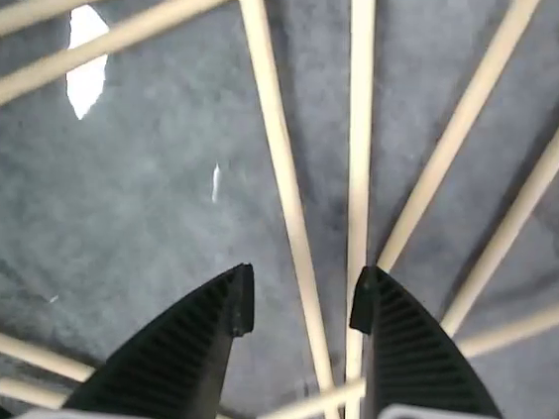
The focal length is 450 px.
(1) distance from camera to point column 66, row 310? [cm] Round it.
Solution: 16 centimetres.
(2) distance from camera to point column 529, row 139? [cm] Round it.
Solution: 13 centimetres.
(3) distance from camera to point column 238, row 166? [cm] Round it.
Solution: 13 centimetres.
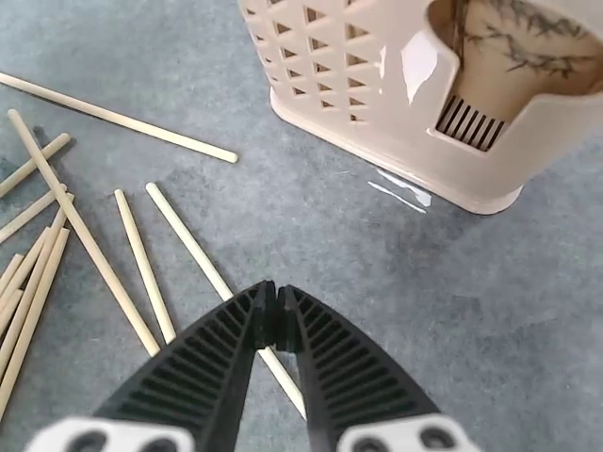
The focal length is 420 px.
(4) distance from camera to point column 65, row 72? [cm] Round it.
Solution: 27 centimetres.
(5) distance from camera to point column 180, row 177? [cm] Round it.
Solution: 25 centimetres.
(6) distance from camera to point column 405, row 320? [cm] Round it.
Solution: 21 centimetres.
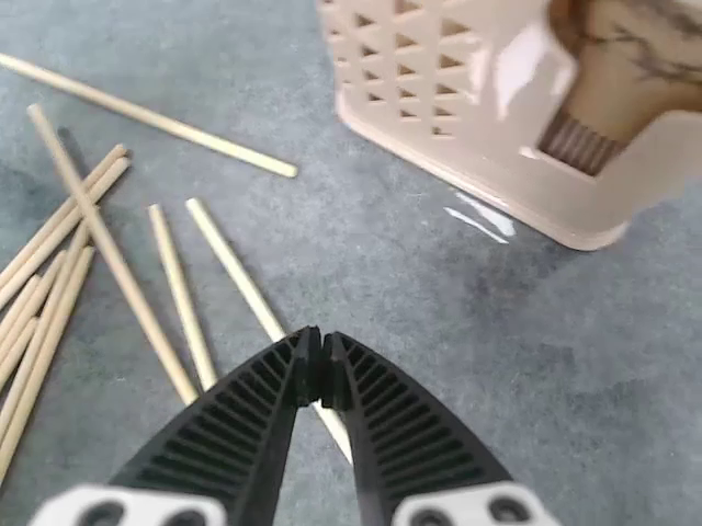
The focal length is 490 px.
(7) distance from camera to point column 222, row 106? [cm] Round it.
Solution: 26 centimetres.
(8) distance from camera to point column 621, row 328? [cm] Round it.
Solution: 21 centimetres.
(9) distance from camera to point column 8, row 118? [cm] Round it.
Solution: 27 centimetres.
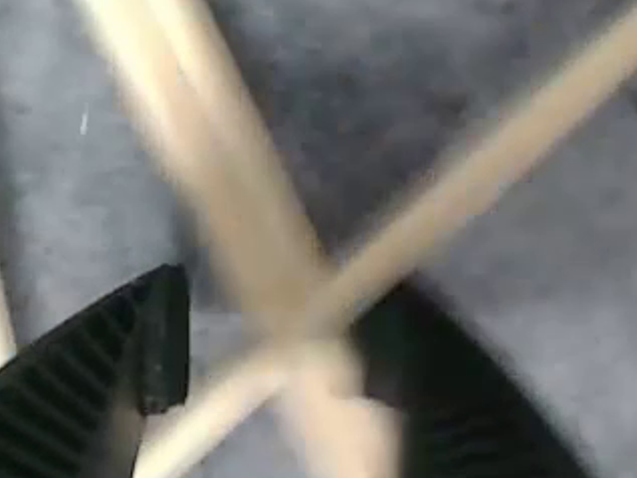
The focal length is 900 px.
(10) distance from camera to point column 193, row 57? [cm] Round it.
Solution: 10 centimetres.
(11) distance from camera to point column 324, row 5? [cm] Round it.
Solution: 11 centimetres.
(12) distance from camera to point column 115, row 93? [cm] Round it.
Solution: 11 centimetres.
